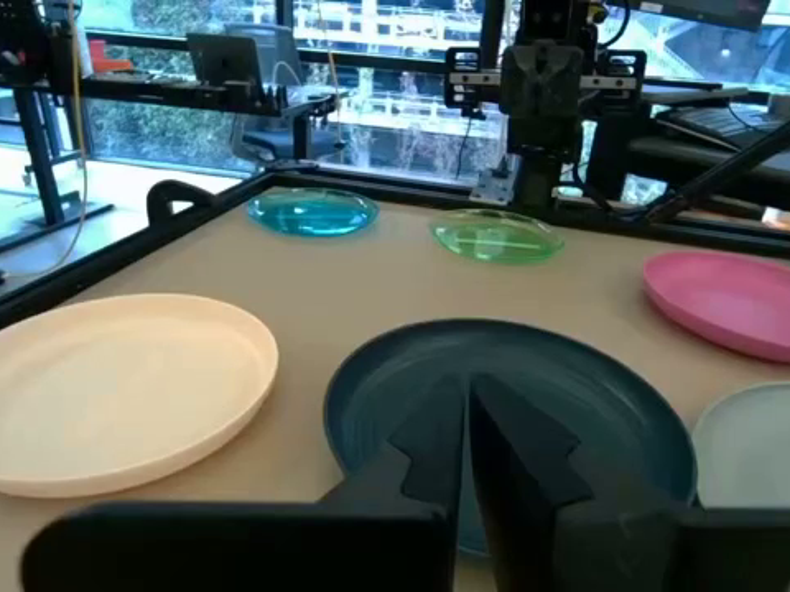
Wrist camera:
Prompt: After spinning the image half a turn, is the cream plate at (x=97, y=395) on the right-hand side?
Response: yes

Prompt: If you cut the photo in half but wanted to keep the part of the dark grey plate at (x=576, y=383), which half would you throw away, right or left?
Response: left

